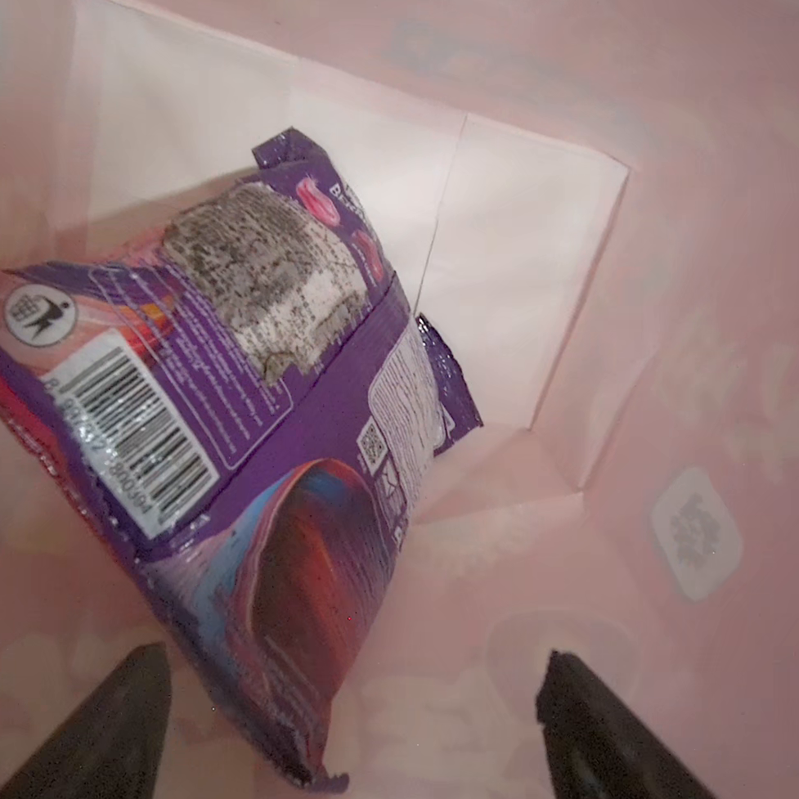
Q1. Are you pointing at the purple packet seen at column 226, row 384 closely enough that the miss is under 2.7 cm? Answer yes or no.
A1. No.

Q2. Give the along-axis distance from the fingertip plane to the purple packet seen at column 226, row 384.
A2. 71 mm.

